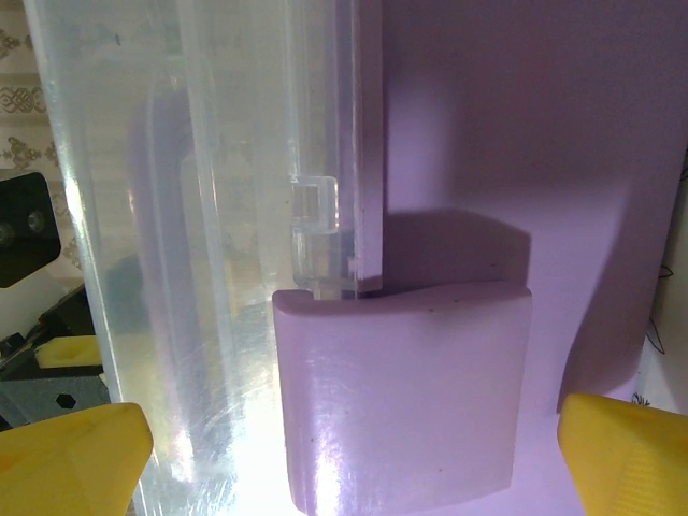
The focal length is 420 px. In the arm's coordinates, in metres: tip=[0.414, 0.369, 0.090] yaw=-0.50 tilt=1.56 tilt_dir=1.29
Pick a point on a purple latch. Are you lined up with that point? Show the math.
Purple latch: pixel (403, 392)
Going straight down, the gripper lands at: (535, 416)
Offset right in the image ≈ 0.018 m, after correcting for the viewing angle (in raw pixels, the point is left of the landing spot)
Offset up in the image ≈ -0.006 m, after correcting for the viewing angle (in raw pixels, the point is above the landing spot)
Image right, in the arm's axes = (cos(yaw), sin(yaw)) = (cos(-0.50), sin(-0.50)) = (0.878, -0.479)
Image up, in the arm's axes = (-sin(yaw), cos(yaw)) = (0.479, 0.878)
Move = offset right × image right + offset up × image up = 0.018 × (0.878, -0.479) + (-0.006) × (0.479, 0.878) = (0.013, -0.014) m
Target = tip + move = (0.414, 0.369) + (0.013, -0.014) = (0.427, 0.355) m
Length of the move = √(0.013² + (-0.014)²) = 0.019 m
Lined up (within 0.02 m)? 0.019 < 0.02, so yes
